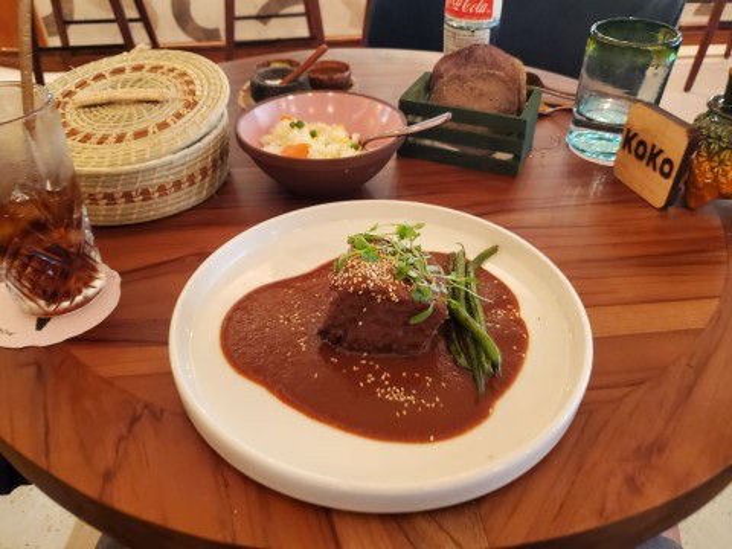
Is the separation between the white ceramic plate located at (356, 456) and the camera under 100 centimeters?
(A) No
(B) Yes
B

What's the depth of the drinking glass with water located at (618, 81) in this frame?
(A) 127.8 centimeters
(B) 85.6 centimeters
B

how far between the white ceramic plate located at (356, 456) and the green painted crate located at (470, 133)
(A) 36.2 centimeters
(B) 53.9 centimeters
A

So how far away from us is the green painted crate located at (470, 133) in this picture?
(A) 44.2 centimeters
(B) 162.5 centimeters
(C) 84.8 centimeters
C

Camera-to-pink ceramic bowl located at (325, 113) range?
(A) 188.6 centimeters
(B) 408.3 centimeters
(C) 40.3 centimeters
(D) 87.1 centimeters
D

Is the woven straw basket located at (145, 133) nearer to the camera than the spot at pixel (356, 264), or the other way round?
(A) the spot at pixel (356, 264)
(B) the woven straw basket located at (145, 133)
A

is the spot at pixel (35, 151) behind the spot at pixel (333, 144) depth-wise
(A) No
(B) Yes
A

